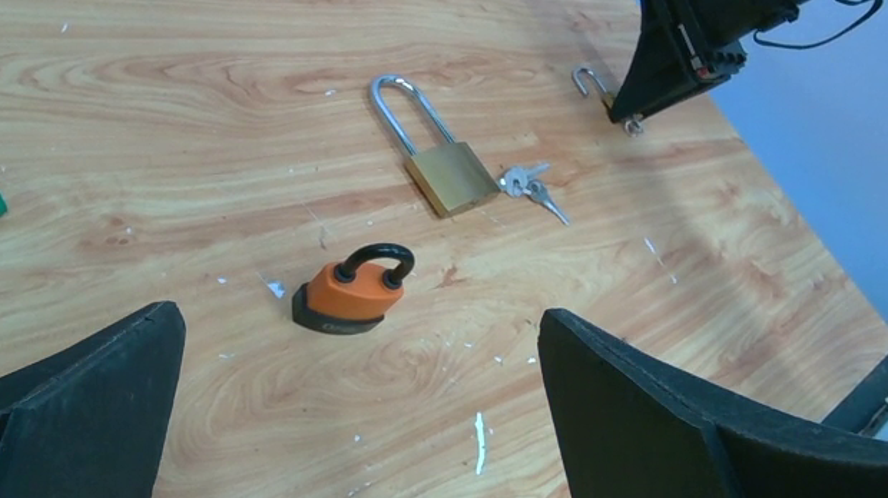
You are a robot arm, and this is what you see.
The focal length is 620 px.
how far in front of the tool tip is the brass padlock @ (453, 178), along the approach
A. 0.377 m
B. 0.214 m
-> B. 0.214 m
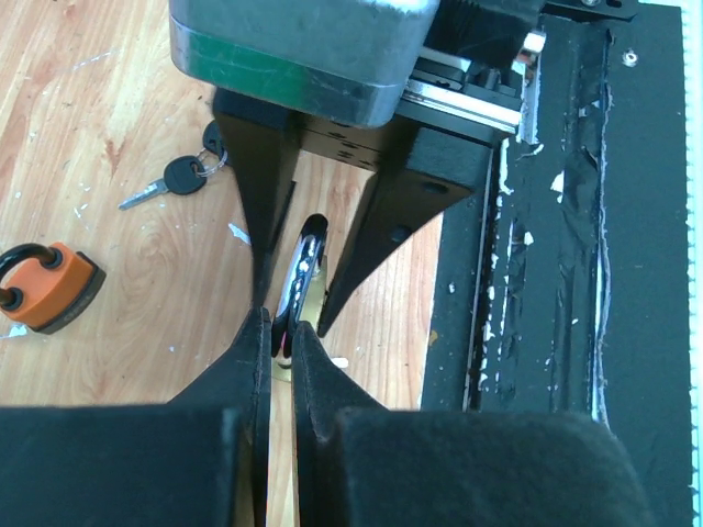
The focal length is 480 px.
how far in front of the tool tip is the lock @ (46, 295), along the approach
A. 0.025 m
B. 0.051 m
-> B. 0.051 m
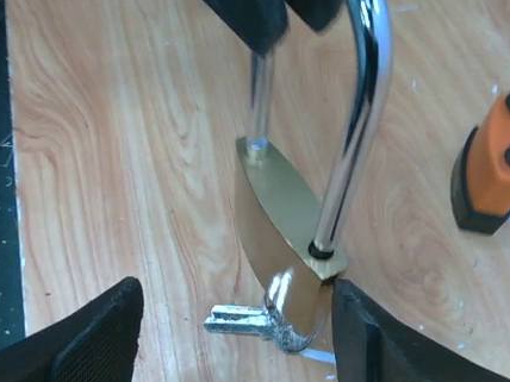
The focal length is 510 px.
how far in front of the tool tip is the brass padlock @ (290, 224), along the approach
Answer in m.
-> 0.014 m
